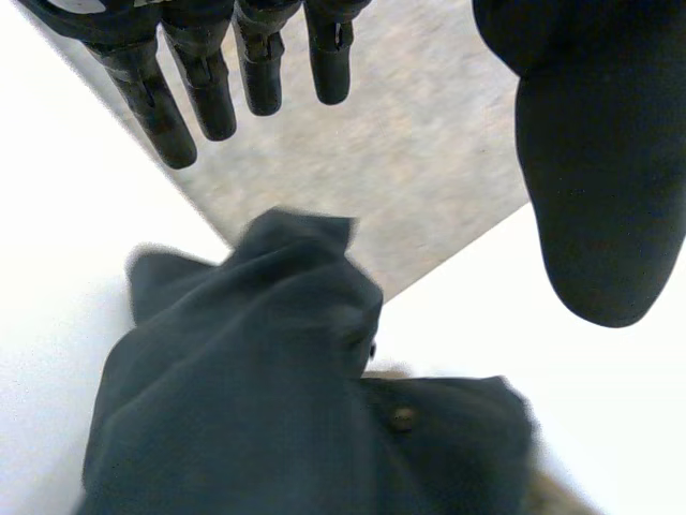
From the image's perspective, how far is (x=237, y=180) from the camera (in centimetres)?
58.3

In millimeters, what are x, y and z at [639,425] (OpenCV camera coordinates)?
(167, 93, 236)

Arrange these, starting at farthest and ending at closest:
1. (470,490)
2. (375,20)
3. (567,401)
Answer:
1. (375,20)
2. (567,401)
3. (470,490)

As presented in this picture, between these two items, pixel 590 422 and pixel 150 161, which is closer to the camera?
pixel 590 422

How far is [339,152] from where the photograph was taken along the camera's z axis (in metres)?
0.57

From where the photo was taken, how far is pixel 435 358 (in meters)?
0.43

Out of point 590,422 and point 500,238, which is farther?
point 500,238

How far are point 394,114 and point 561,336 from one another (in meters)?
0.35

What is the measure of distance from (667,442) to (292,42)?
0.54 m

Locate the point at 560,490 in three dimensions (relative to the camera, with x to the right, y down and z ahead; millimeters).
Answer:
(118, 125, 227)

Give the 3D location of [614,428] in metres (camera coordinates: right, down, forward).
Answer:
(0.157, 0.097, 0.242)

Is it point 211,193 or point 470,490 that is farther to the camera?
point 211,193

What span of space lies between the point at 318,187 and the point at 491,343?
31.6cm

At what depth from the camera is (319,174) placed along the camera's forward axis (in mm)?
577

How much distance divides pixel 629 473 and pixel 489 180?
42.9 cm

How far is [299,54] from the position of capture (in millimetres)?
529

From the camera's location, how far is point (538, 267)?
0.44 metres

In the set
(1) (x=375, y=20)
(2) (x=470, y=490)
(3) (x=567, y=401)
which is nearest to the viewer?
(2) (x=470, y=490)

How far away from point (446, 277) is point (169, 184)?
1.291ft

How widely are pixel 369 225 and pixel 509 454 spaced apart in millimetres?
409

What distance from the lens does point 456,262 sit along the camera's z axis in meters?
0.58

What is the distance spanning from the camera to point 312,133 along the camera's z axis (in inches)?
22.05

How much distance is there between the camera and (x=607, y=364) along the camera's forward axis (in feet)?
0.93
